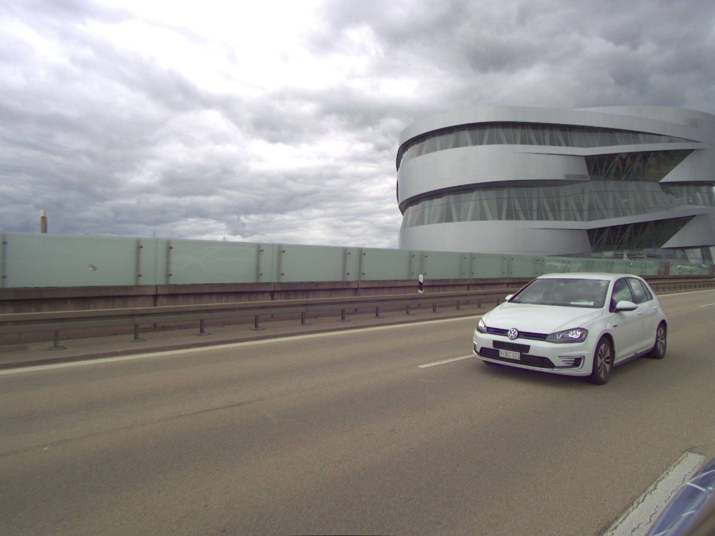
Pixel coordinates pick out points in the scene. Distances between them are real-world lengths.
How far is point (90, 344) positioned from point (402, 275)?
9801 millimetres

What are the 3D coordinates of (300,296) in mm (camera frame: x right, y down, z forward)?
(-1586, 758, 12319)

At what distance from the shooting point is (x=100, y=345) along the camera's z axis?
768 centimetres

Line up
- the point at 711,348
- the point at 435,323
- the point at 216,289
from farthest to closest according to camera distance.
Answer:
the point at 435,323, the point at 216,289, the point at 711,348

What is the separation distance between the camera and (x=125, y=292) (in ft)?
30.3

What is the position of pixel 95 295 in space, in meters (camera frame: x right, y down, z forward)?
(-5.38, 0.55, 8.95)

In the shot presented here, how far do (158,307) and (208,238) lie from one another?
2.48 metres

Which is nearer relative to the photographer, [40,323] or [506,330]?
[506,330]

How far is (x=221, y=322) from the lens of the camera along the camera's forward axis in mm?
10745

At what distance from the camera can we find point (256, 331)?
31.2ft

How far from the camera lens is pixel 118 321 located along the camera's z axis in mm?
8016

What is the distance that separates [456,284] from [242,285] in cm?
900

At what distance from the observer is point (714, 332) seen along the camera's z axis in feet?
34.4

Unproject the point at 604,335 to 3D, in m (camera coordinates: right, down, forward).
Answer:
(3.20, 0.84, 5.86)

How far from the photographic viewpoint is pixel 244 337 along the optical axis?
9.14 m

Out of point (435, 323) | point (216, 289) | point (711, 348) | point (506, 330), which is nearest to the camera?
point (506, 330)

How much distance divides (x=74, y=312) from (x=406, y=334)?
6402 mm

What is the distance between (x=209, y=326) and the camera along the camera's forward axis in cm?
1014

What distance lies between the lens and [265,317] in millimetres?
11566

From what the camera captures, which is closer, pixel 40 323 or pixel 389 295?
pixel 40 323

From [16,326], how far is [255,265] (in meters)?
5.34

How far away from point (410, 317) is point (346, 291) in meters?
2.12

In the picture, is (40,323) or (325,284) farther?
(325,284)
